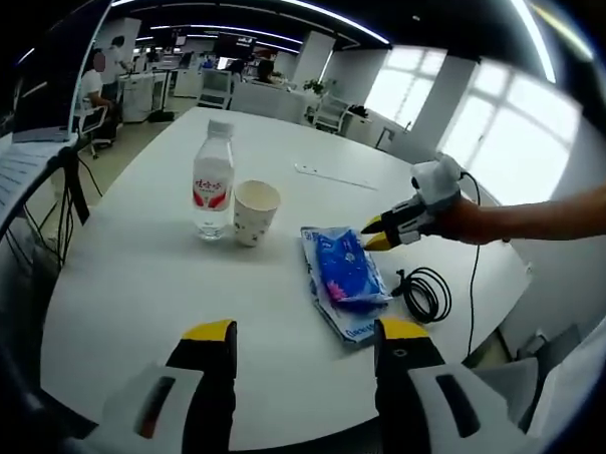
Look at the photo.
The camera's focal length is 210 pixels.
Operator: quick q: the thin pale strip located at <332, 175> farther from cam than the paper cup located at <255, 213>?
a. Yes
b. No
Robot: a.
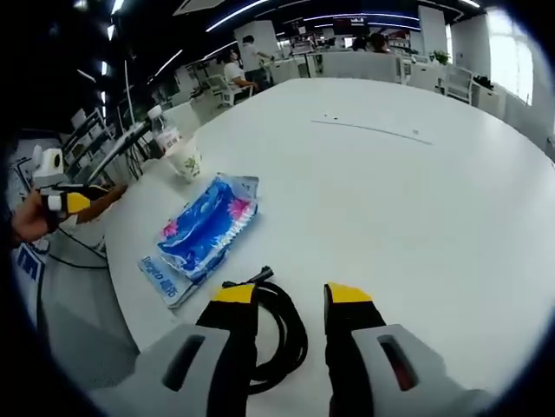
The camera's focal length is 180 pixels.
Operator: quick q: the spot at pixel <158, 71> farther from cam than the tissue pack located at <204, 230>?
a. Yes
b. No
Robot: a.
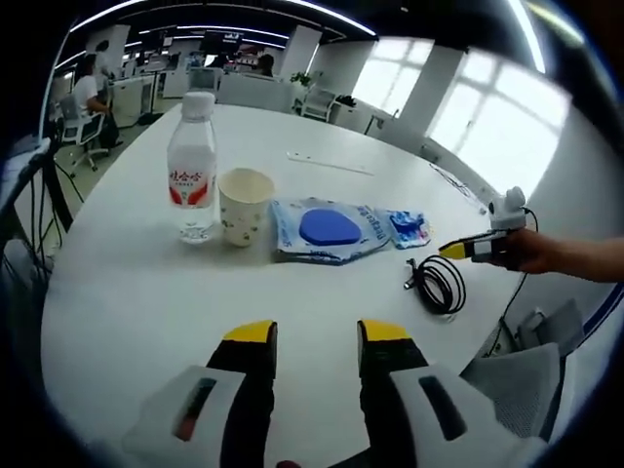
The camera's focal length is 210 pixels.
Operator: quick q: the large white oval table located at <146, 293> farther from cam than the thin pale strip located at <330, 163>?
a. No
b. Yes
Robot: a.
